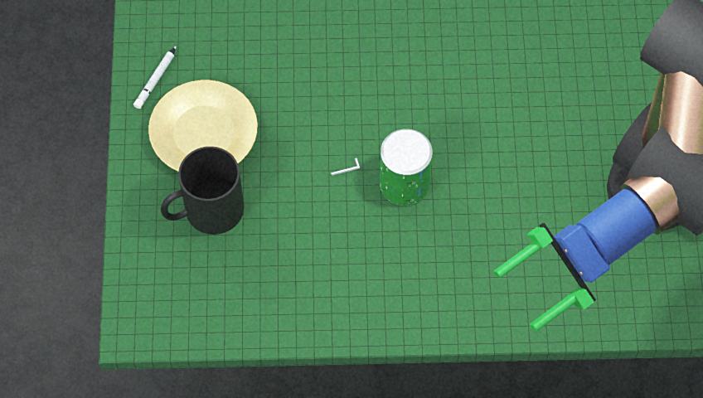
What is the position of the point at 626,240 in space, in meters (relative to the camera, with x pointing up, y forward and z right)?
(-0.052, 2.088, 0.340)

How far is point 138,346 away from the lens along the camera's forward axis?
2.399 metres

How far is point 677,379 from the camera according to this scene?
10.562 feet

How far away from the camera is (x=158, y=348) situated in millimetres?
2397

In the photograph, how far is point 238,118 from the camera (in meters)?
2.550

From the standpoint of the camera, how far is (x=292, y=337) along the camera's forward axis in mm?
2404

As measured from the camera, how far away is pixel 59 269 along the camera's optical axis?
3.319 m

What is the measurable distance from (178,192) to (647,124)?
0.663 metres

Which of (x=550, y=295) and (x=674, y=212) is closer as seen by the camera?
(x=674, y=212)

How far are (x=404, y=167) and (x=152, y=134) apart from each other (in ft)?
1.309

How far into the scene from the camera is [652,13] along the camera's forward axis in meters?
2.642

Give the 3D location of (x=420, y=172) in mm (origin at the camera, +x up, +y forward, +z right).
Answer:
(38, 2405, 99)

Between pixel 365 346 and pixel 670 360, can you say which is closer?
pixel 365 346

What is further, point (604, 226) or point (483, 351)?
point (483, 351)

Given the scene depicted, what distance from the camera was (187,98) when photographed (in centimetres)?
256.3

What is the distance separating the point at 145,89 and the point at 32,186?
90.4cm

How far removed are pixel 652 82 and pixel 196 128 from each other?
700 millimetres
